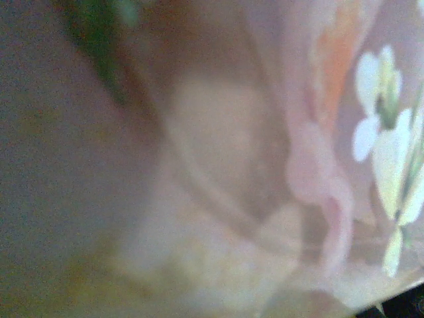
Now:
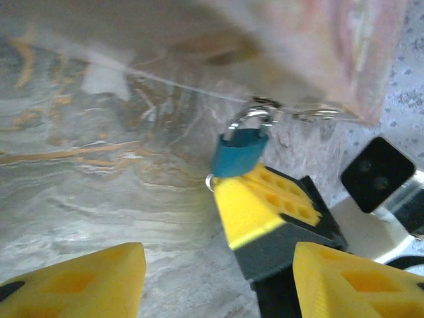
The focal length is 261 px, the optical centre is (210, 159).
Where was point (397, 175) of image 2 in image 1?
moved
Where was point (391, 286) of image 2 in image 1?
on the gripper
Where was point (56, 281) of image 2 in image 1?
on the gripper
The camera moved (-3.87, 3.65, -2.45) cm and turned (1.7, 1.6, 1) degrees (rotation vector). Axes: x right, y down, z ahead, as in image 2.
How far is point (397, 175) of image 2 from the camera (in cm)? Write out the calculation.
Match in image 1: it moved, so can't triangulate
Depth by eye ≈ 13.9 cm
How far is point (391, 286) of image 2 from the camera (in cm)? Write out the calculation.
Match in image 1: it moves with the camera, so can't triangulate
Depth by eye ≈ 6.3 cm
